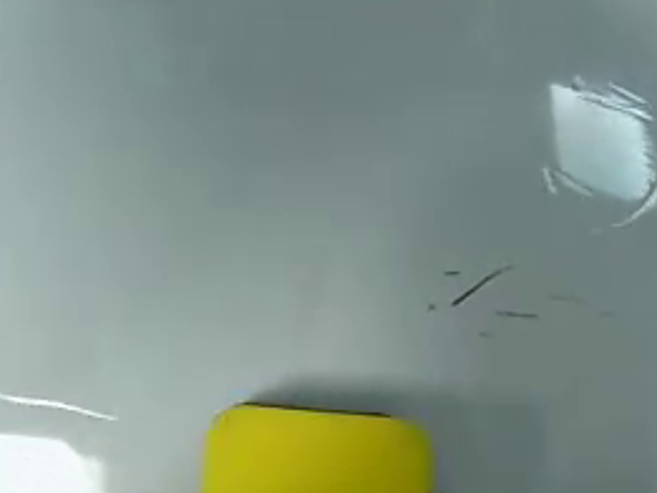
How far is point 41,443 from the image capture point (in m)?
0.120

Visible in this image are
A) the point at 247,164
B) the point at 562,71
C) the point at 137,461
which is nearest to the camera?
the point at 137,461

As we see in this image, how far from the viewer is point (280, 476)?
0.330ft

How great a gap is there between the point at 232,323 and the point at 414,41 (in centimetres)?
10.8

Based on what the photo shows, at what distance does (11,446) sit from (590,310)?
0.172m

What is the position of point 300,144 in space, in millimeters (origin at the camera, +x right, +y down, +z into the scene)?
(-8, -30, 151)

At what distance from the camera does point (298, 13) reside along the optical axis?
0.166 m

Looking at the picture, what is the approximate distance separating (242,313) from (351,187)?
0.151ft

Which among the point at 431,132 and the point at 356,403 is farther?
the point at 431,132

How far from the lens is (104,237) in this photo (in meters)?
0.138

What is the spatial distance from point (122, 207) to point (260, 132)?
44mm

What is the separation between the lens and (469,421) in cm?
13.2

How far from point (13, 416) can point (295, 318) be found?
0.083m

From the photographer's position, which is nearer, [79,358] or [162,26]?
[79,358]

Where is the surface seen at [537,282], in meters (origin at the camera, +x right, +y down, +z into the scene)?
(0.060, 0.008, 0.146)

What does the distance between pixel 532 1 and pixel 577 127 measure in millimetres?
58

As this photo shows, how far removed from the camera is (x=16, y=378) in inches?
4.90

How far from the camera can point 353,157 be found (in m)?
0.151

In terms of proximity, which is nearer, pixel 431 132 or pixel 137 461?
pixel 137 461

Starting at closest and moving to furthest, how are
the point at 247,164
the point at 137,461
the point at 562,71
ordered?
the point at 137,461
the point at 247,164
the point at 562,71

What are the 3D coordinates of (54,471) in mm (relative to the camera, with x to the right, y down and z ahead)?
(-74, 56, 118)

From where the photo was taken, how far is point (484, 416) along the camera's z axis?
0.133 m

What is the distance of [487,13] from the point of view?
175mm
